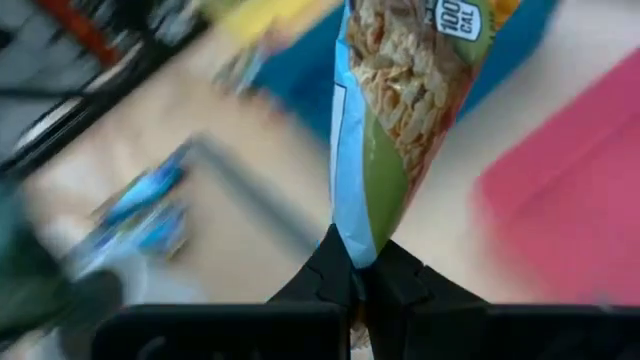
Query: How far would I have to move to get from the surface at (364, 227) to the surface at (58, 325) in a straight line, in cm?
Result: 25.8 centimeters
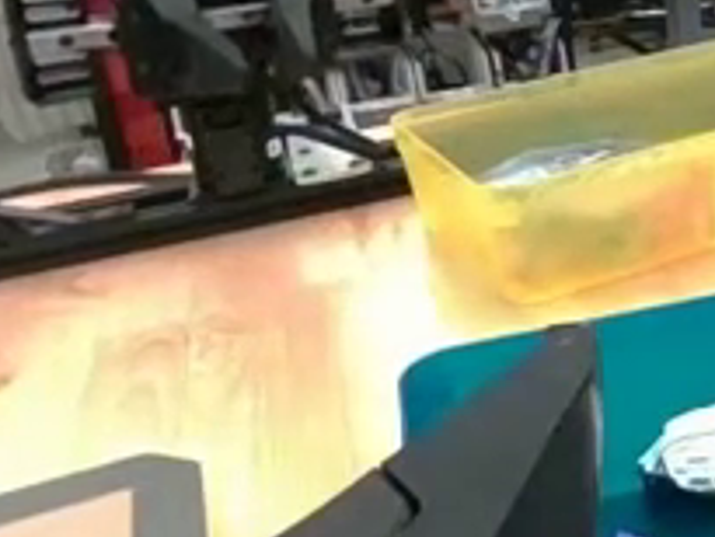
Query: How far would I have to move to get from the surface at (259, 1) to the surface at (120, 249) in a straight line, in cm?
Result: 23.6 centimeters
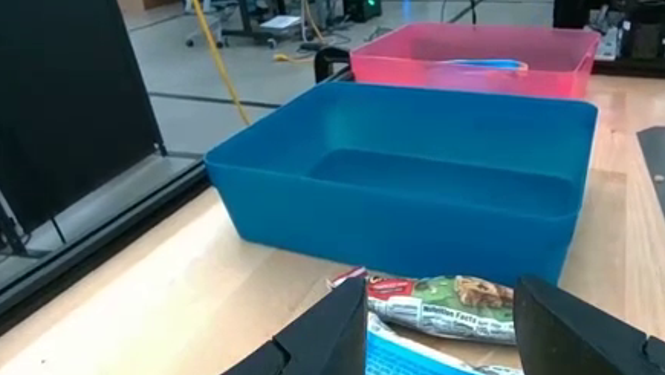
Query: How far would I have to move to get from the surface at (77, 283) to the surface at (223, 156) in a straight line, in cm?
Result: 13.6 centimeters
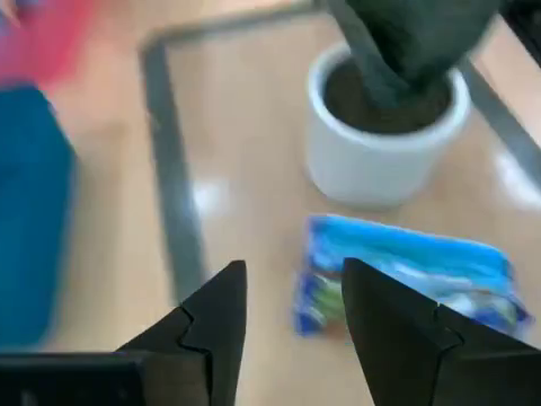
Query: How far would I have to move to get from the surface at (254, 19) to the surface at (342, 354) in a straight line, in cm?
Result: 34.3 centimeters
